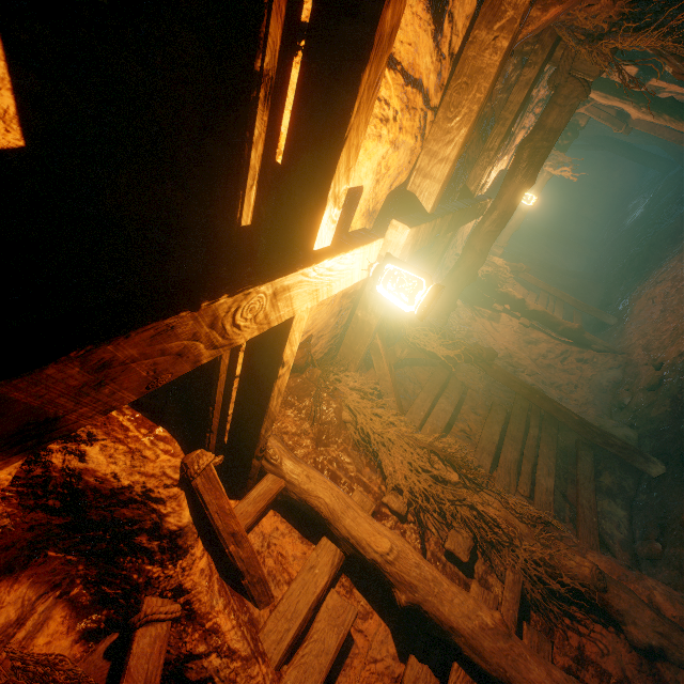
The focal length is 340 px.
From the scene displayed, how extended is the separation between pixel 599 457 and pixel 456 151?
17.8 feet

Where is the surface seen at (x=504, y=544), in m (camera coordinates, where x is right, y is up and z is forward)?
(1.56, -1.94, 3.28)

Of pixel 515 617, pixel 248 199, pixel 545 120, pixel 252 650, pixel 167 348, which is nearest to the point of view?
pixel 167 348

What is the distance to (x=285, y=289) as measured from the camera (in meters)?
1.45

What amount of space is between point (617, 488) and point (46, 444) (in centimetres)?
683

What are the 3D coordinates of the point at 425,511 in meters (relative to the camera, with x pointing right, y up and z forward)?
(0.90, -1.81, 3.66)

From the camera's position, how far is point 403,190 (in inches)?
124

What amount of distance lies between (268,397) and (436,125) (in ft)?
7.78

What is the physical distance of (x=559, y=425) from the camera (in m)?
5.90

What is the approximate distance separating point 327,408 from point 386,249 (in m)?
1.90

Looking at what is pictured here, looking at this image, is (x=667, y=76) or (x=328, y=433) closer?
(x=328, y=433)

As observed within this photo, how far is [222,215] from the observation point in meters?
1.35

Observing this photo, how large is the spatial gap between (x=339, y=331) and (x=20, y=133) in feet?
11.2

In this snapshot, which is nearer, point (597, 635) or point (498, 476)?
point (597, 635)

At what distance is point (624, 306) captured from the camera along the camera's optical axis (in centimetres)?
970

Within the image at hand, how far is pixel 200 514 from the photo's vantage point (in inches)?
90.4

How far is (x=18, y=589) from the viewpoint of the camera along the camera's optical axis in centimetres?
162

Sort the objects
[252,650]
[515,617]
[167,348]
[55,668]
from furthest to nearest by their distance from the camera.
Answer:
[515,617]
[252,650]
[55,668]
[167,348]

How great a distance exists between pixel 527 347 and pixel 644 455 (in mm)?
3326

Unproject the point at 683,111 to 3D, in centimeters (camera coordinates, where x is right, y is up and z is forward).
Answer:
(580, 391, 581)

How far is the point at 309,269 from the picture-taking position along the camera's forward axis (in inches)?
60.1

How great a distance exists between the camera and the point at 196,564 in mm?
2164

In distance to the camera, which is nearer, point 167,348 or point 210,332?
point 167,348
